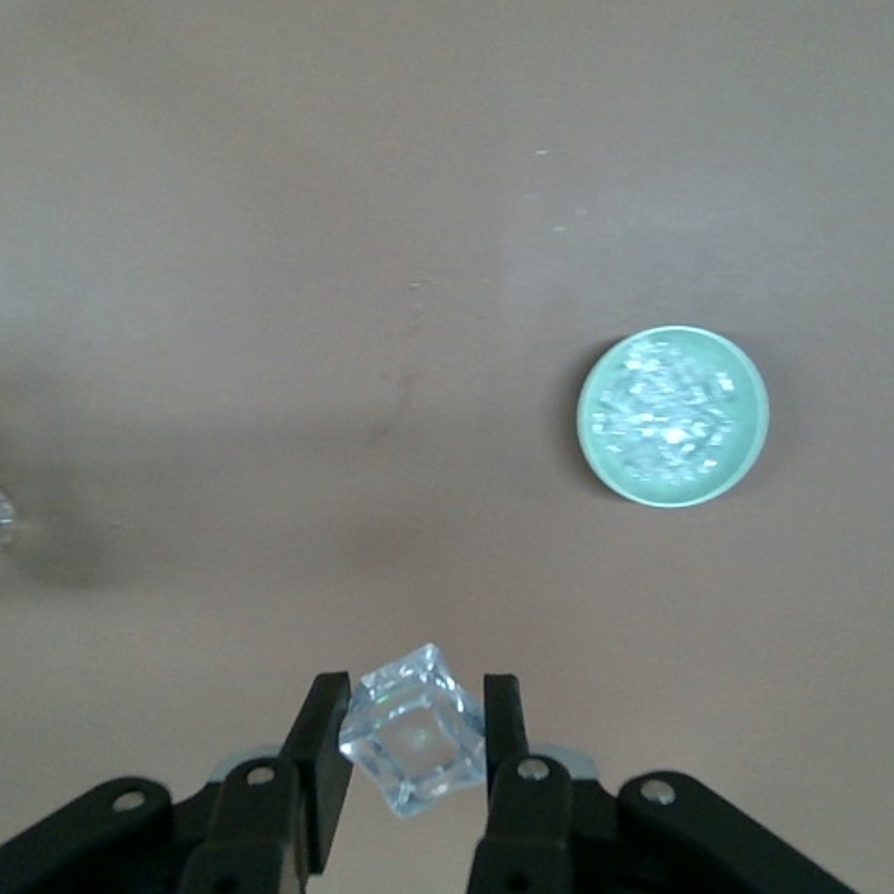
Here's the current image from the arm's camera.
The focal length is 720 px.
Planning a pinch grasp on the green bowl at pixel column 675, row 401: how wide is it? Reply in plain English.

It's about 140 millimetres across.

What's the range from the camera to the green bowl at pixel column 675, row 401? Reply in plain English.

The camera is 555 millimetres from the green bowl at pixel column 675, row 401.

